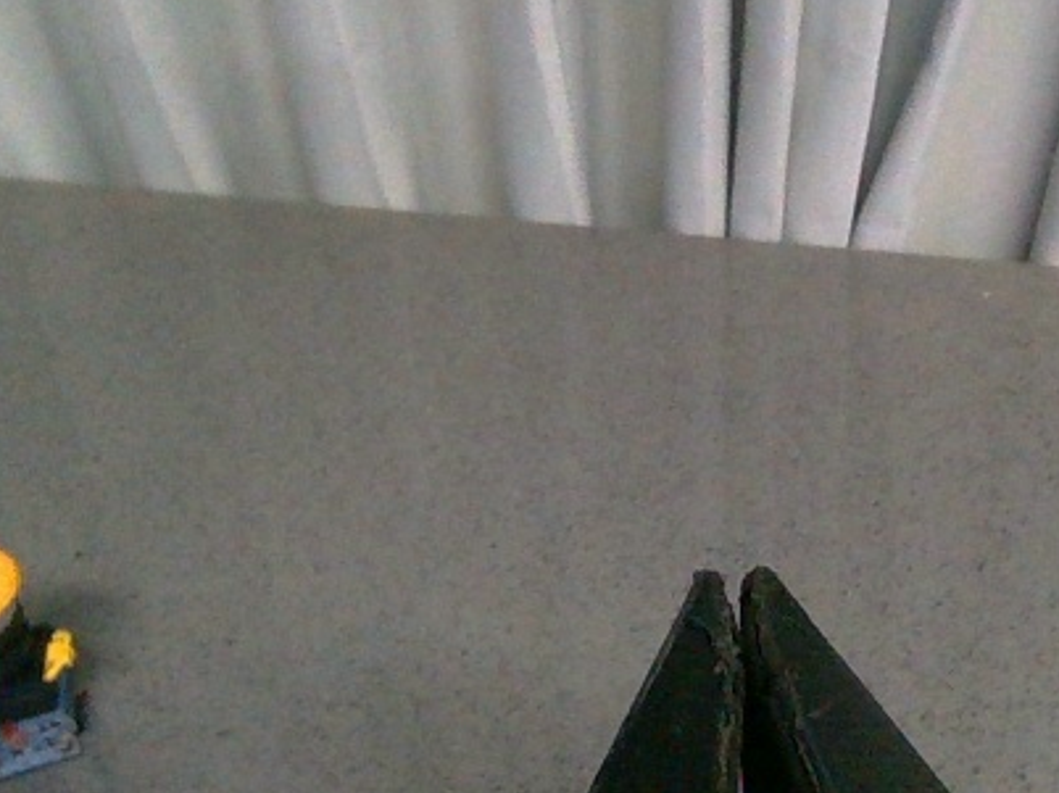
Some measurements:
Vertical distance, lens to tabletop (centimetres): 29
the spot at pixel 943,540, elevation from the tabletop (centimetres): 0
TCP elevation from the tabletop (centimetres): 21
